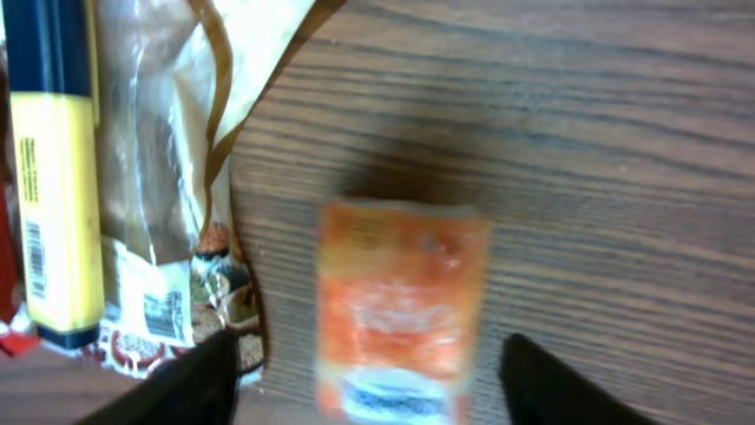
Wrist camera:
### Which way and how far, on each of its three axes, should the hand travel to reach the orange box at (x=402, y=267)? Give it in cm. No need to be exact.
1 cm to the right / 0 cm up / 3 cm forward

